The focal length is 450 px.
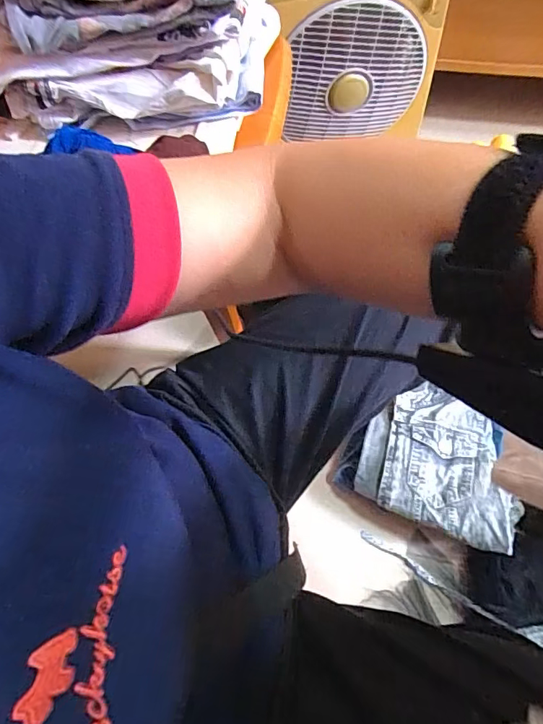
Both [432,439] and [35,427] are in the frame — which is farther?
[432,439]

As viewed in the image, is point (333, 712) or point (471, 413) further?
point (471, 413)

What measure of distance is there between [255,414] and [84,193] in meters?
0.34

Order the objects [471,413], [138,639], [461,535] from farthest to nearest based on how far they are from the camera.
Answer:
1. [471,413]
2. [461,535]
3. [138,639]

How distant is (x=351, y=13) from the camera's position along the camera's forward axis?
26.64 inches

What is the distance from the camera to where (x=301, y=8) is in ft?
2.19

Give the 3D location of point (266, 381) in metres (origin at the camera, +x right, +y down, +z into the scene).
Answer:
(-0.005, 0.016, 0.486)

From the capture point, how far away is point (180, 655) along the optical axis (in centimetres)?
31.3

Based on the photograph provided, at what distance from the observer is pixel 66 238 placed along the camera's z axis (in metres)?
0.18

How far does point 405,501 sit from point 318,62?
32.22 inches

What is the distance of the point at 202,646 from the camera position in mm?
332

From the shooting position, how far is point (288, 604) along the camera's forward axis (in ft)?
1.38

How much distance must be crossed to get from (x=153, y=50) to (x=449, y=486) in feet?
2.25

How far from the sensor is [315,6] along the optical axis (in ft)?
2.18

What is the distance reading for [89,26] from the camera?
16.32 inches

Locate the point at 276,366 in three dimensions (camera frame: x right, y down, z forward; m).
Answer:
(0.005, 0.000, 0.481)

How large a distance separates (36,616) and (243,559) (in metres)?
0.19

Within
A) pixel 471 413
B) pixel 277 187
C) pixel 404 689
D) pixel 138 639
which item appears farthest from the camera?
pixel 471 413

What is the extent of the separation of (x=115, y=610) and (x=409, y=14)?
89.9cm

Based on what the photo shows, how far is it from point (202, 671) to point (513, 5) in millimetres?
1110

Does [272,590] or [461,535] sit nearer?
[272,590]

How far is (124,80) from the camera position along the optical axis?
0.46 m

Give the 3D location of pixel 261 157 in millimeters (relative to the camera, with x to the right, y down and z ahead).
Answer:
(-5, -105, 218)
